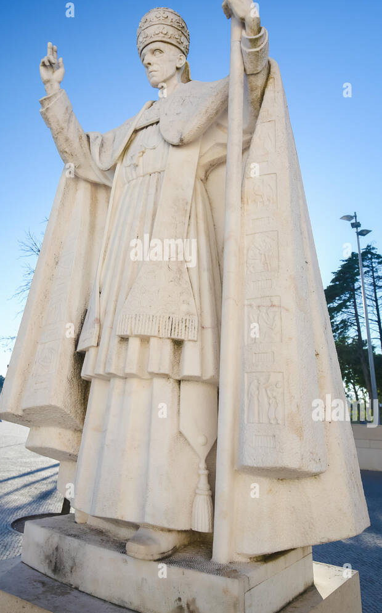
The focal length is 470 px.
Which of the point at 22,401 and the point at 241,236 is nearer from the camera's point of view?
the point at 241,236

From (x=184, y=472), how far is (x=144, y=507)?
254 mm

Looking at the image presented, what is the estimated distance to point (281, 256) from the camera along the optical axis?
2317 millimetres

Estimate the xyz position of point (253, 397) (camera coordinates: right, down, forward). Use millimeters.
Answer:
(279, 405, 2147)

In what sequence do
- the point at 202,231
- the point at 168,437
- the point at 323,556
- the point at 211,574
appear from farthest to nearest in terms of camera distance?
the point at 323,556
the point at 202,231
the point at 168,437
the point at 211,574

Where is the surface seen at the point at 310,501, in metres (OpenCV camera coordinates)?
(0.53, 0.87, 2.19)

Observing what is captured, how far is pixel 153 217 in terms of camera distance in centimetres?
287

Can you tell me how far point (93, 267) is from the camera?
3266 mm

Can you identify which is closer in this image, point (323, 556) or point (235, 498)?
point (235, 498)

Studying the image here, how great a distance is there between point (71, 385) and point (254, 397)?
1.29 metres

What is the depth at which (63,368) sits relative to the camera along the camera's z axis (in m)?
2.91

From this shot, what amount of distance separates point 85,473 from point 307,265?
169 centimetres

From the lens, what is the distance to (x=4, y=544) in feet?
16.2

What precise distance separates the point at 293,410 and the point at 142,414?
0.86m

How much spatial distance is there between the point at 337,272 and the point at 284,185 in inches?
1078

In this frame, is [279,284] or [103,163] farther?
[103,163]

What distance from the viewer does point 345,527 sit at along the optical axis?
2.17 meters

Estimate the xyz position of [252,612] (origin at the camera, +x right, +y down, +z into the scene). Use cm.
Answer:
(24, 123, 198)

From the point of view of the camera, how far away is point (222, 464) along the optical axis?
2137 mm

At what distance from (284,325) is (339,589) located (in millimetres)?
1450

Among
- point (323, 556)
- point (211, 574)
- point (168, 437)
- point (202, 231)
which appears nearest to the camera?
point (211, 574)

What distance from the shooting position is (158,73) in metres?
3.21

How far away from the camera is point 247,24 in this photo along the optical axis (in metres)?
2.44
